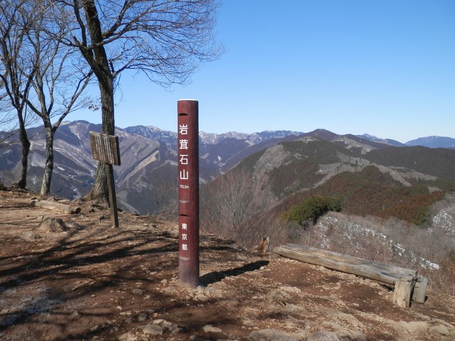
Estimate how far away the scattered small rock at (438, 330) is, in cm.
310.0
